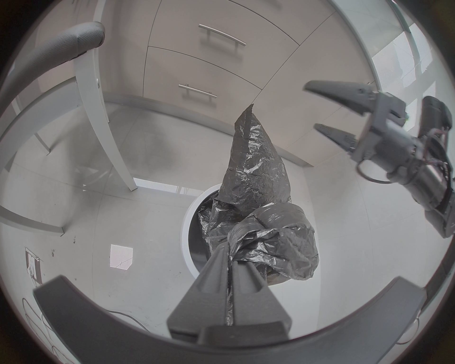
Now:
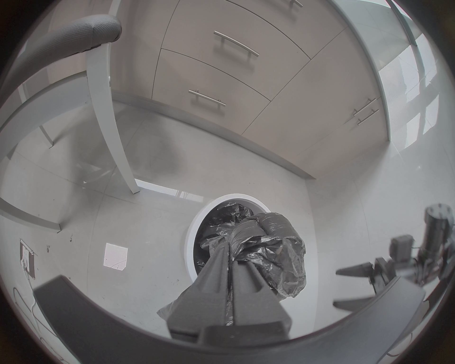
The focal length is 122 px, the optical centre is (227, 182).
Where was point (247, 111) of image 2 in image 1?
[239, 102]
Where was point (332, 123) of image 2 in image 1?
[326, 109]
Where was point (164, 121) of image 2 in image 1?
[157, 118]
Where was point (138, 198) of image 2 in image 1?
[136, 195]
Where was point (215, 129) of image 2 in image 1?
[208, 121]
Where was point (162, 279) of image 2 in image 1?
[165, 272]
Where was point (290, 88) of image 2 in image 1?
[280, 75]
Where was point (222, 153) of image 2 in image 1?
[217, 145]
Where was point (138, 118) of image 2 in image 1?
[131, 116]
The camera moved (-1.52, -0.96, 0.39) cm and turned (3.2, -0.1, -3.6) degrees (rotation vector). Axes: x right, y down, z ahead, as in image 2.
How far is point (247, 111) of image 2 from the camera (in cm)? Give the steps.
Same point in image 1: (239, 102)
Lens distortion: too large to triangulate
Depth ≈ 47.5 cm
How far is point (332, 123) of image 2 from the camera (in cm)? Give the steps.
Same point in image 1: (326, 109)
Lens distortion: too large to triangulate
Depth ≈ 44.6 cm
